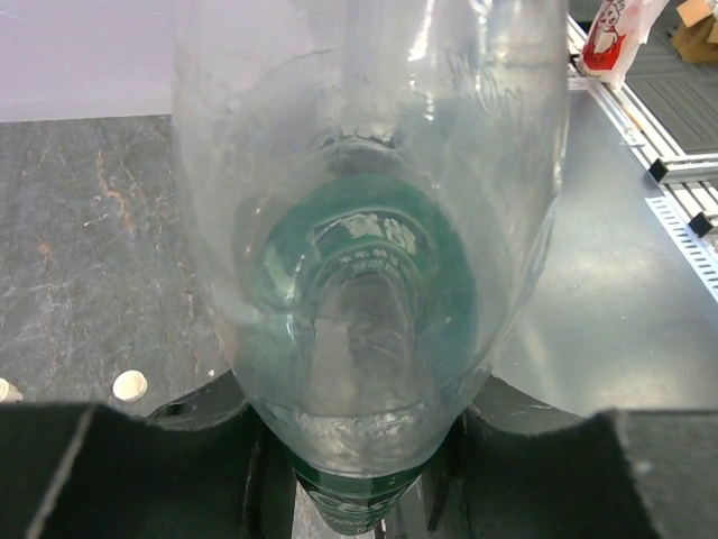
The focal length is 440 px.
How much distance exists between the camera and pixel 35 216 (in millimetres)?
580

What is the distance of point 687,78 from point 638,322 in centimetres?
224.4

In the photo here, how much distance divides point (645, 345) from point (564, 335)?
96 millimetres

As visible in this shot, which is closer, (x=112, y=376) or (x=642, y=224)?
(x=112, y=376)

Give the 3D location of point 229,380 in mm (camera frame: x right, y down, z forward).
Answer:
(-29, 23, 95)

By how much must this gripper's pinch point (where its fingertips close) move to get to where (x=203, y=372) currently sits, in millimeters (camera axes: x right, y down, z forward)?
(-171, 89, 319)

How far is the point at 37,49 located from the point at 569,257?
2.689ft

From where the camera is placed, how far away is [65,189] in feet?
1.999

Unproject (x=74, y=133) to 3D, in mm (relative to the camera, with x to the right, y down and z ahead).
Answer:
(-454, -215, 678)

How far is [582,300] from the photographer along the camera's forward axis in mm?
544

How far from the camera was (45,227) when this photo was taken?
22.41 inches

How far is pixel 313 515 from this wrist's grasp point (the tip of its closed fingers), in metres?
0.323

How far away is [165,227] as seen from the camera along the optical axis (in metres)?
0.579

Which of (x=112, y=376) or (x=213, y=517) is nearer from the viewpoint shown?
(x=213, y=517)

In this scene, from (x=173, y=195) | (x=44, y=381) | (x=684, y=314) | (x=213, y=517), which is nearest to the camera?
(x=213, y=517)

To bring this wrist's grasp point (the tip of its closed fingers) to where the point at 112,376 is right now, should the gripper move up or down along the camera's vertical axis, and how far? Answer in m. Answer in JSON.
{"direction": "down", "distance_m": 0.093}

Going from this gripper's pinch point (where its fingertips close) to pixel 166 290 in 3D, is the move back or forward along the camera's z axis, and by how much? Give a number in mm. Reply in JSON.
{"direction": "forward", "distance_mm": 375}

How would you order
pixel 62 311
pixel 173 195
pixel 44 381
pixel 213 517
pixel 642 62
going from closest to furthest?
pixel 213 517 → pixel 44 381 → pixel 62 311 → pixel 173 195 → pixel 642 62

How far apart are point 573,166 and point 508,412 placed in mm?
713

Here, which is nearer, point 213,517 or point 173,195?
point 213,517

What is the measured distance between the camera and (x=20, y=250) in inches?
21.49

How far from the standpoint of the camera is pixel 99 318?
0.497 m

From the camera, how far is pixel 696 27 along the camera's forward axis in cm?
227.4

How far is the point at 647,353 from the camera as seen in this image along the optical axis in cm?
50.7

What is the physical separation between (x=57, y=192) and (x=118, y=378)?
12.61 inches

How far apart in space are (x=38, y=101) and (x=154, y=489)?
0.881 meters

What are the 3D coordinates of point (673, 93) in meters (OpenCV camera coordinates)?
(1.428, -0.822, 2.016)
